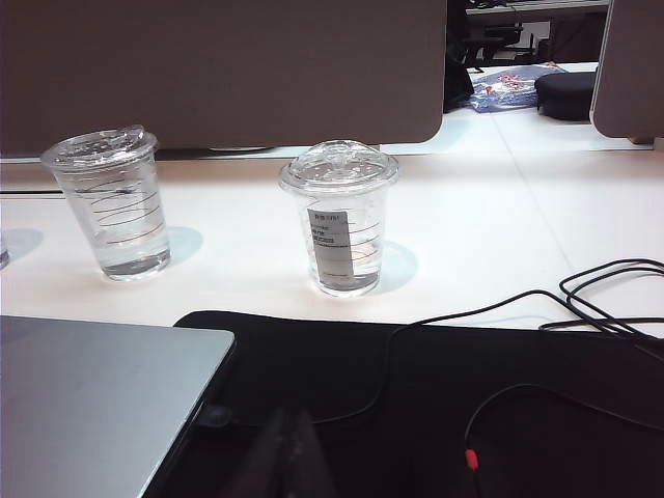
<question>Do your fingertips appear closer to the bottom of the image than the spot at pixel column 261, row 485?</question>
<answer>no</answer>
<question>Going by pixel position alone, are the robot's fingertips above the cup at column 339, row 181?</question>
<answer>no</answer>
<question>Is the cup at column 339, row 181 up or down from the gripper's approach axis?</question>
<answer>down</answer>
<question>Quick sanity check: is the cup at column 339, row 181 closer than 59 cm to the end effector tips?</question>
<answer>yes</answer>
